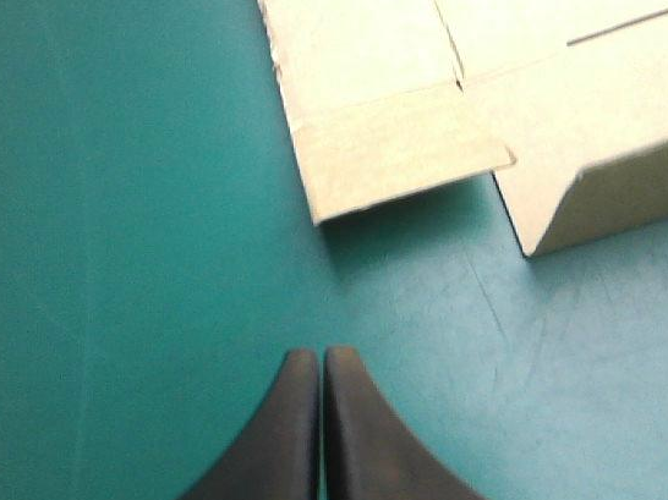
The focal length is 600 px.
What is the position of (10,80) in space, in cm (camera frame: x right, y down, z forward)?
(-20.9, -11.0, 38.6)

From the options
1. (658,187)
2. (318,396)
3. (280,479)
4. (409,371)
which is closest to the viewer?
(280,479)

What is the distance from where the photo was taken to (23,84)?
383 mm

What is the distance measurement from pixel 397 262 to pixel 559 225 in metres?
0.084

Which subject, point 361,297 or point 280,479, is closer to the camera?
point 280,479

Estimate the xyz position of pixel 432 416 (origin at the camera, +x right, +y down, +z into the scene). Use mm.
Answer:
(46, 78, 289)

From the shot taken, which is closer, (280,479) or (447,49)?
(280,479)

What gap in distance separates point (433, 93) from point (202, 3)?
6.38 inches

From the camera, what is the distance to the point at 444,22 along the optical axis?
34.6 cm

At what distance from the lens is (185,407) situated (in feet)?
1.012

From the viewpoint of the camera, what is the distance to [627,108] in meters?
0.315

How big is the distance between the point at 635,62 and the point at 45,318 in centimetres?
34.5

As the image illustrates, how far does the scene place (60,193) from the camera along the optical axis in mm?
356

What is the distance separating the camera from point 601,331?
288 millimetres

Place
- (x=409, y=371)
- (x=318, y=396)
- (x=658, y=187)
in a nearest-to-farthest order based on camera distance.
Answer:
(x=318, y=396) → (x=658, y=187) → (x=409, y=371)

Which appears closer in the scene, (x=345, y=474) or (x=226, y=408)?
(x=345, y=474)

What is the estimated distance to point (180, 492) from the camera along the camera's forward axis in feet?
0.975

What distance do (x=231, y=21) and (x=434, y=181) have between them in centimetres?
18.3

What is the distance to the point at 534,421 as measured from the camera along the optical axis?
0.281m

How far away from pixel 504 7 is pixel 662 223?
145mm

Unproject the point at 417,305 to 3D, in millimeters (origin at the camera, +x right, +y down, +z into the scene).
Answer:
(42, 27, 304)

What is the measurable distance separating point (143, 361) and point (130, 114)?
5.92 inches

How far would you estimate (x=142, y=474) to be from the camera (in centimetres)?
30.2
